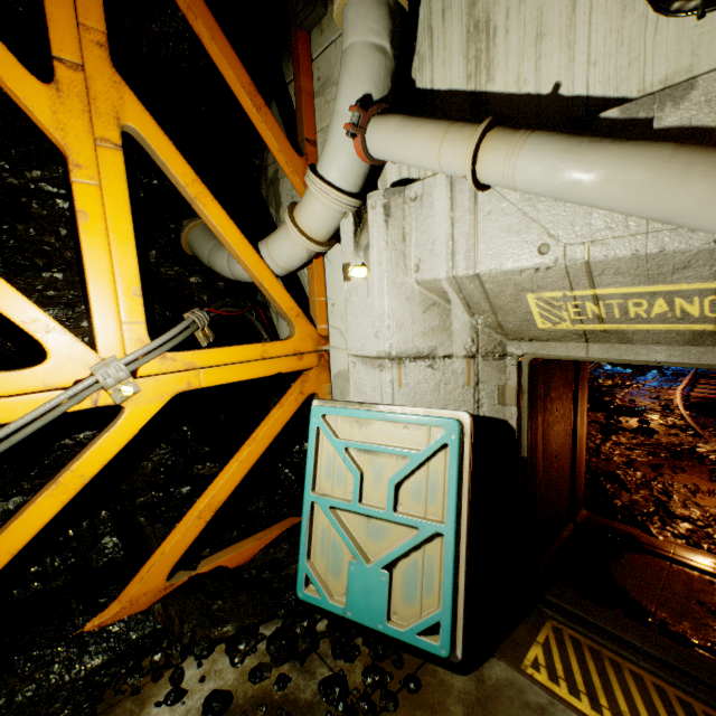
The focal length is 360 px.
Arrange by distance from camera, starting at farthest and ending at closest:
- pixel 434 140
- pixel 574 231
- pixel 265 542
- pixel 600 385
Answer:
pixel 600 385, pixel 265 542, pixel 434 140, pixel 574 231

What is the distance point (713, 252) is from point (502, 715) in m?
3.33

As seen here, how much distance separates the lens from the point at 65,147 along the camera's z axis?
2.91 metres

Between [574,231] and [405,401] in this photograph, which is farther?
[405,401]

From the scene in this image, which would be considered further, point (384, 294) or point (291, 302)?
point (291, 302)

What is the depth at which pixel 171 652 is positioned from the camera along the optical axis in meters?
3.10

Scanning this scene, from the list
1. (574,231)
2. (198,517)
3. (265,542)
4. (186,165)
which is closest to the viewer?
(574,231)

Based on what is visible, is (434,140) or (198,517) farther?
(198,517)

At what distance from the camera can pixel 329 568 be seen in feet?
11.3

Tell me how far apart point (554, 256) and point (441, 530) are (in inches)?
88.6

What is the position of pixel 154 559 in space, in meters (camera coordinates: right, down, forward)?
(-2.05, 2.04, 3.62)

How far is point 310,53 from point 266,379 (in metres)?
4.46

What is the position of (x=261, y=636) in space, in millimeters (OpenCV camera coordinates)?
(-892, 2563, 3301)

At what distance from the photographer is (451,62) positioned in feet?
10.1

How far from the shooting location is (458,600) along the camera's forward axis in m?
2.90

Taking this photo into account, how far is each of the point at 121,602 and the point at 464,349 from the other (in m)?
4.07

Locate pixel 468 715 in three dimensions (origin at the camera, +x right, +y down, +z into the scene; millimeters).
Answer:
(803, 2603, 2607)

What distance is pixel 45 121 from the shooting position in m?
2.82

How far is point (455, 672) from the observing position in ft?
9.55

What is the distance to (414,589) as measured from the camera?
9.98 feet

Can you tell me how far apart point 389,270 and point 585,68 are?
1919 millimetres

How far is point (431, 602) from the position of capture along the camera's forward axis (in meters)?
2.97

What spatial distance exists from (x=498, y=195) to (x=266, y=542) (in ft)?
14.6
